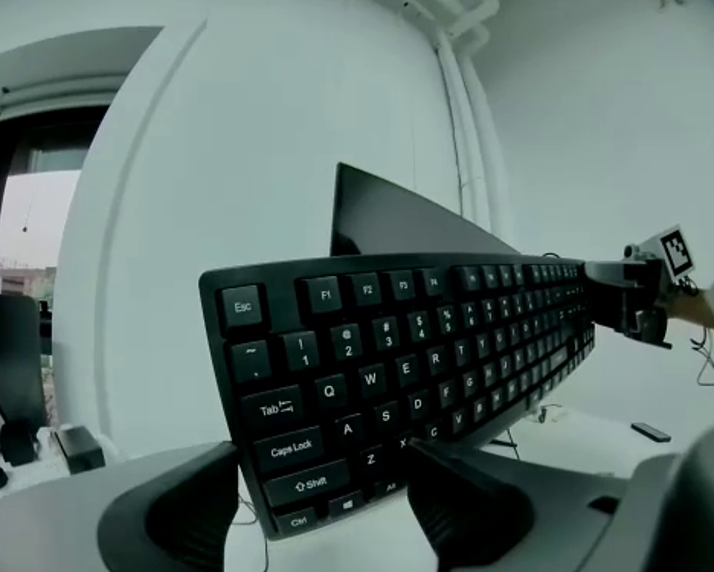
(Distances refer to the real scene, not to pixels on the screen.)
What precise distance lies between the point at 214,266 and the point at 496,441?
2.360 feet

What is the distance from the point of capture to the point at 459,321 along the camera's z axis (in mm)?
128

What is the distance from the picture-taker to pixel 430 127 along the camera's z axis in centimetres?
84.9

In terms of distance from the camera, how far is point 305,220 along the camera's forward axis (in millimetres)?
513

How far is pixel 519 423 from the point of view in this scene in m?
0.54

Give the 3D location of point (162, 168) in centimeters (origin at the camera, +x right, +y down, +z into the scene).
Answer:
(-38.0, -25.9, 35.9)

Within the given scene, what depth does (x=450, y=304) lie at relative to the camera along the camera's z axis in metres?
0.13

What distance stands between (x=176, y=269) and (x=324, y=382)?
1.374 ft

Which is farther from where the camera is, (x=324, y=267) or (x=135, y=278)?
(x=135, y=278)

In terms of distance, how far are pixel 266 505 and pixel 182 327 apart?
39.0 centimetres

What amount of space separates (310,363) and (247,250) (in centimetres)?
40.6

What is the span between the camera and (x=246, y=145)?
460mm

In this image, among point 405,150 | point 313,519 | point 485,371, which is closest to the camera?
point 313,519

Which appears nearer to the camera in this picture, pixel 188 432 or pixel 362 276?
pixel 362 276

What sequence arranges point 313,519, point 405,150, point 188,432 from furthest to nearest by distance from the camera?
point 405,150, point 188,432, point 313,519

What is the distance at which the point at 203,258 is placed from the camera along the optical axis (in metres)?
0.39

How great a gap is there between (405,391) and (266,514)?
3.67 inches

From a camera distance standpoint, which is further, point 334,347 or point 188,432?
point 188,432

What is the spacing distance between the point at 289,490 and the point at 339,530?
0.728 feet

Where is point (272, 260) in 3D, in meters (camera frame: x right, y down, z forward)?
(-0.172, -0.057, 0.457)

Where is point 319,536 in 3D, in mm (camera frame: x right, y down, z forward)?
(-33, 283, 168)

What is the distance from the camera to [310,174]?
1.765 feet

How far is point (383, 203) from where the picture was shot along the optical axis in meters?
0.35
